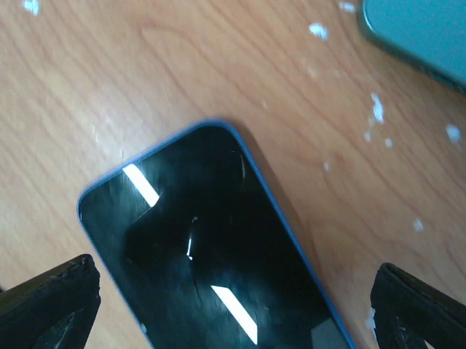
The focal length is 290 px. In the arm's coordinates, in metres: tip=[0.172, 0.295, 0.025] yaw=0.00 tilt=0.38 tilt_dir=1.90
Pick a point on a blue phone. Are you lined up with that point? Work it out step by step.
Blue phone: at (186, 227)
Spot straight below the gripper: (240, 258)
Offset right in the picture ≈ -0.020 m
Offset up in the picture ≈ 0.012 m
Picture right, in the arm's axes = (cos(yaw), sin(yaw)) = (cos(0.00), sin(0.00)) = (1.000, 0.000)
Picture up, in the arm's axes = (-sin(yaw), cos(yaw)) = (0.000, 1.000)
Move = offset right × picture right + offset up × picture up = -0.020 × (1.000, 0.000) + 0.012 × (0.000, 1.000) = (-0.020, 0.012) m
New position = tip + move = (0.172, 0.295) + (-0.020, 0.012) = (0.152, 0.307) m
Distance to move = √((-0.020)² + 0.012²) = 0.023 m
Lined up (within 0.02 m)? 0.023 ≥ 0.02, so no
